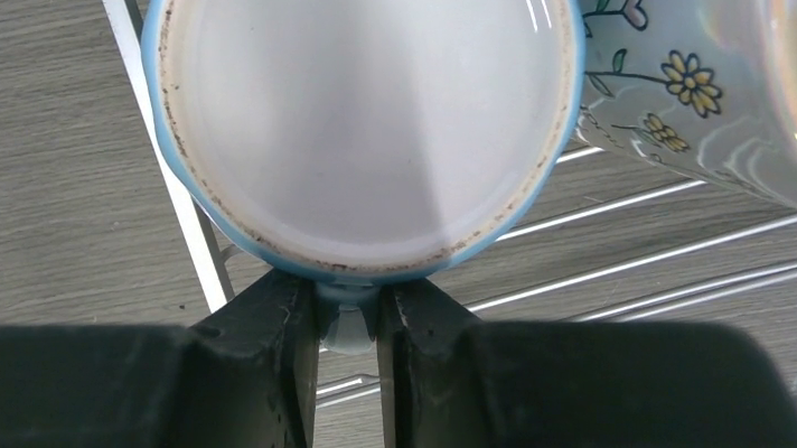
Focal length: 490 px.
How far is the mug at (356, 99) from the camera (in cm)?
8.9
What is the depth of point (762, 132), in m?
0.067
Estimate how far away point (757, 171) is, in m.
0.075
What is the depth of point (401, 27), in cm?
8.5
